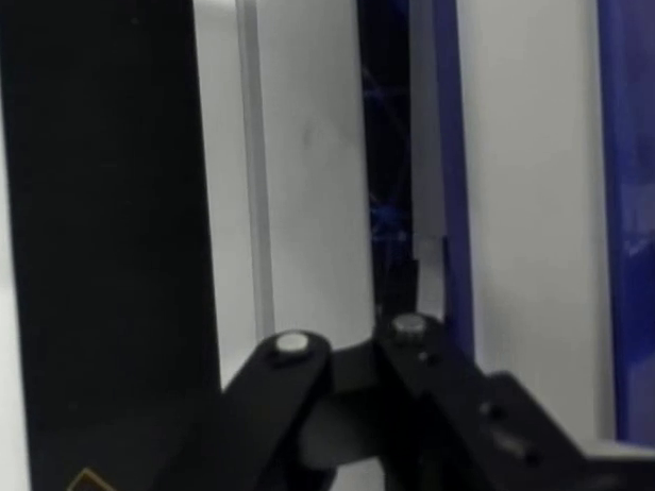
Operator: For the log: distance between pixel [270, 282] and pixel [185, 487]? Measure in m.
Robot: 0.15
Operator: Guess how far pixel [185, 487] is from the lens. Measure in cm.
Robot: 9
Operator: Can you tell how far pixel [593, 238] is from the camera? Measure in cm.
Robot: 13
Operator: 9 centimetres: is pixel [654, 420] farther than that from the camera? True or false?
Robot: True.
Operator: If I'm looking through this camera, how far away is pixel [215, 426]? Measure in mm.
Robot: 104
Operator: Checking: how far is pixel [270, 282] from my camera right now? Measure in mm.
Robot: 237
